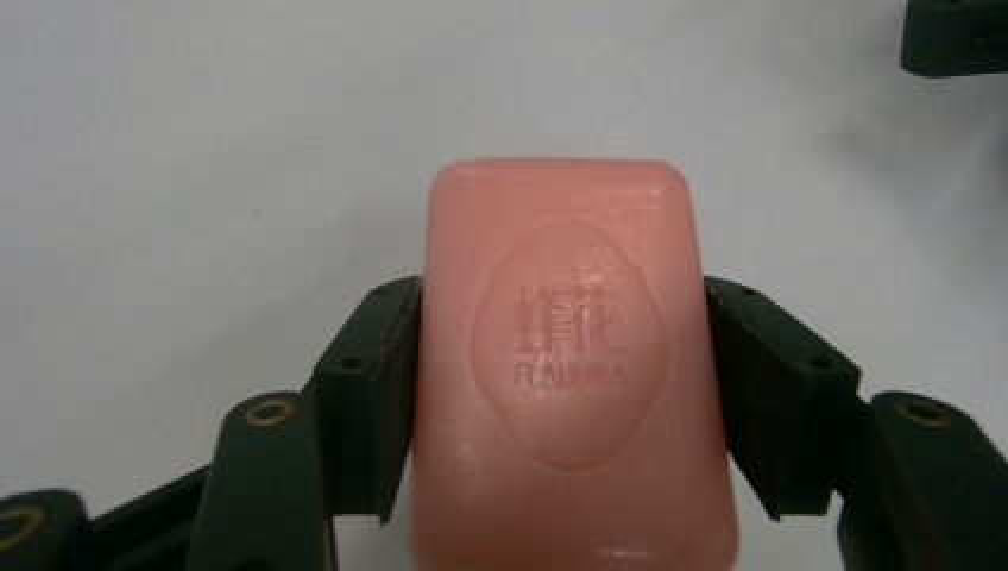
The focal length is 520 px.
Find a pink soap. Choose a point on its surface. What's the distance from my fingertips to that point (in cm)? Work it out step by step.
Where the fingertips would meet: pixel (548, 320), depth ≈ 11.4 cm
Pink soap: pixel (571, 367), depth ≈ 7.6 cm
Ahead = object depth - fingertip depth = 7.6 - 11.4 = -3.8 cm
Right of the fingertips ≈ 0.0 cm
Down from the fingertips ≈ 0.5 cm
Distance = √(ahead² + right² + down²) = √((-3.8)² + 0.0² + 0.5²) = 3.8 cm
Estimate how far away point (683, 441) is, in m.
0.075
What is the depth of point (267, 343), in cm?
13.6
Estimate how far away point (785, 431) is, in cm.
7.0
